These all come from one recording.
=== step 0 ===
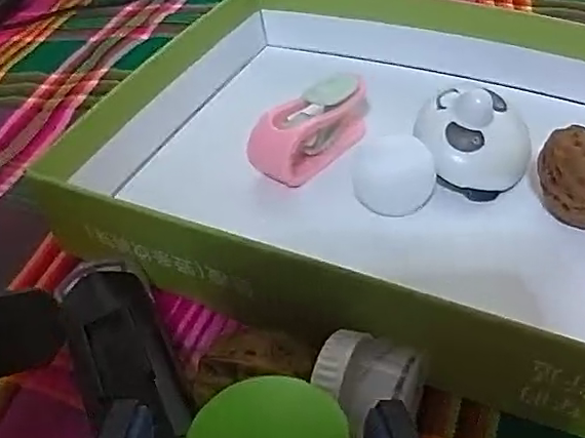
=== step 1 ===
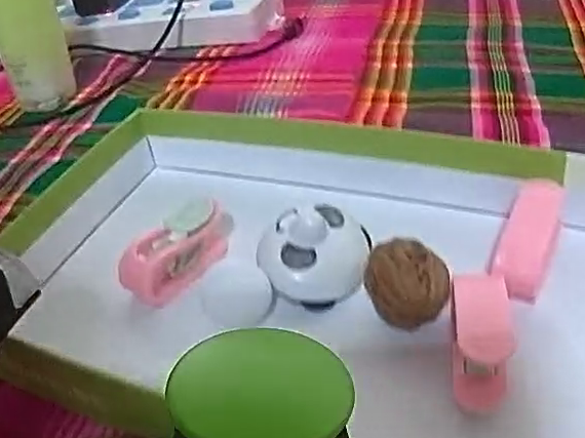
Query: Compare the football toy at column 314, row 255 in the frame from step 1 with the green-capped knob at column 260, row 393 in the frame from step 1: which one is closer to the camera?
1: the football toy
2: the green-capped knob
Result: 2
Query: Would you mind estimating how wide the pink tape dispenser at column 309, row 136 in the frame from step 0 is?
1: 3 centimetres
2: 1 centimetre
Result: 1
